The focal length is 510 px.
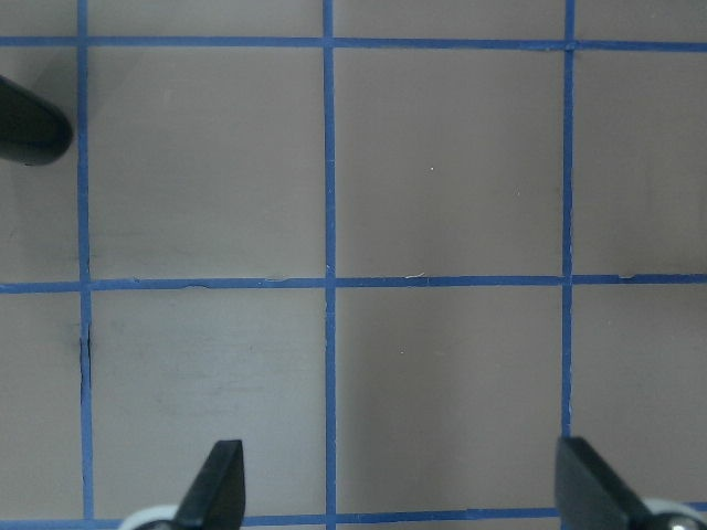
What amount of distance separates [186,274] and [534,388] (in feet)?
1.21

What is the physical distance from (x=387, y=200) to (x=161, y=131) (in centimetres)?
23.2

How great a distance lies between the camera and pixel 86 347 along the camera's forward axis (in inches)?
19.78

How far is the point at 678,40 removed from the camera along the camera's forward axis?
1.705ft

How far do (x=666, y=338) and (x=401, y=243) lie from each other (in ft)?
0.96

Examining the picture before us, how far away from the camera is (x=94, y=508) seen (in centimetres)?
50.5

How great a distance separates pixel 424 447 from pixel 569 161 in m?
0.33

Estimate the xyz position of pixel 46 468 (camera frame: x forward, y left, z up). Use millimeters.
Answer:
(503, 308, -202)

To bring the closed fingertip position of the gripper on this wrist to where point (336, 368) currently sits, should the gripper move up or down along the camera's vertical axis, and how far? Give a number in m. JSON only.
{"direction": "down", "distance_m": 0.046}

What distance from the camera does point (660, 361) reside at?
525 mm

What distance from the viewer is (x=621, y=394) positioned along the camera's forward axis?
1.720 ft

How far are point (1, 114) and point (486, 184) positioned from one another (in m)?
0.43

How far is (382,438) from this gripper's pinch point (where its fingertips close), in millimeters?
375

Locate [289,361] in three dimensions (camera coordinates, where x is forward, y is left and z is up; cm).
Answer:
(51.1, 6.9, -9.8)

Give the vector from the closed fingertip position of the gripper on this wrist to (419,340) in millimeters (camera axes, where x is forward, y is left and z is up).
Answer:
(355, -49, -19)

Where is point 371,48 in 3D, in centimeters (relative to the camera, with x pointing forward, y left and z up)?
(50.8, -1.3, 21.5)

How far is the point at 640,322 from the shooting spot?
524mm

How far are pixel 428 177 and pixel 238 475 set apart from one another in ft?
1.36

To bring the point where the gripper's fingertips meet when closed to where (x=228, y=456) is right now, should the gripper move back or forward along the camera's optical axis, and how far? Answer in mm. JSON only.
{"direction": "back", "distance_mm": 27}

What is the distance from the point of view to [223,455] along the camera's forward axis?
13.4cm

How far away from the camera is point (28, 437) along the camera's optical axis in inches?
19.74

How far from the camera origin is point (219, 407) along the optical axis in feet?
1.67
